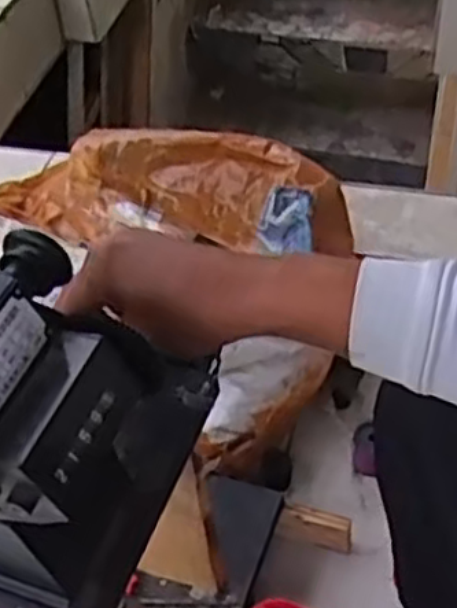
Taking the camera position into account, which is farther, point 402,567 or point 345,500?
point 345,500

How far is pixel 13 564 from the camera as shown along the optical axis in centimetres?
50.0

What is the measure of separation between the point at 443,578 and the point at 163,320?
0.286 m

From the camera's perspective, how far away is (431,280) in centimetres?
47.4

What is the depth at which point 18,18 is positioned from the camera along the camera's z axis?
5.586 ft

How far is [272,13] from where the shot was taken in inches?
100.07

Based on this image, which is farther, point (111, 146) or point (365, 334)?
point (111, 146)

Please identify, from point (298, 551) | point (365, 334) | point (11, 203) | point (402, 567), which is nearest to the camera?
point (365, 334)

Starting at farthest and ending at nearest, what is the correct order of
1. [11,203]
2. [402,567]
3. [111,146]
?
[11,203] → [111,146] → [402,567]

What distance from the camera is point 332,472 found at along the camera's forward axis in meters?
0.990

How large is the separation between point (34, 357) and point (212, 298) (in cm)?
11.7

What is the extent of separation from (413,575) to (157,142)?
607 mm

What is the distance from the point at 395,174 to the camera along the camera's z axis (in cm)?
243.6

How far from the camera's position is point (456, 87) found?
1.922 m

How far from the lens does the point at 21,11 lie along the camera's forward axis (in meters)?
1.713

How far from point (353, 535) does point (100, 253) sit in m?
0.544

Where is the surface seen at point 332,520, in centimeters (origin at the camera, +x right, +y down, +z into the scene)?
(10.7, 22.2, 88.7)

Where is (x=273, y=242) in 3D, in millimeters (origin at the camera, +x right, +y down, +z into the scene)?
(53, -71, 1020)

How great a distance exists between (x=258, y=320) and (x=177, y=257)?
62 millimetres

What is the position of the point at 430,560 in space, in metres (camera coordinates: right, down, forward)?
(0.147, 0.187, 0.630)

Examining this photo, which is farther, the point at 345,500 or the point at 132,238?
the point at 345,500

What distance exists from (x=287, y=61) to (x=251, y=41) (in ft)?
0.374

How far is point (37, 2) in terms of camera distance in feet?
5.849
